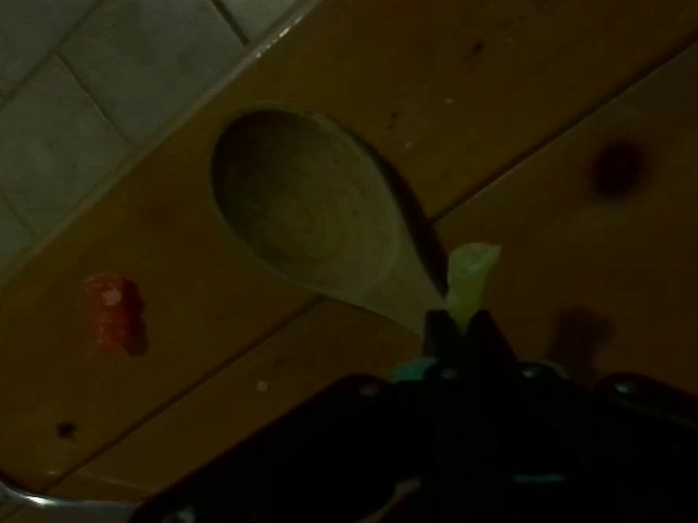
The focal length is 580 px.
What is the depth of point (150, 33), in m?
1.07
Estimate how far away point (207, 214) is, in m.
0.22
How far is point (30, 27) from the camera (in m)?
1.11
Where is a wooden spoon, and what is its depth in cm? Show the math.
Pixel: (306, 200)
Opposite edges: (286, 278), (378, 162)
Span in pixels = √((378 - 286)² + (278 - 162)²) = 148 px
Real span ≈ 5.3 cm
Depth = focal length · real span / span in pixels = 580 · 5.3 / 148 = 20.8 cm
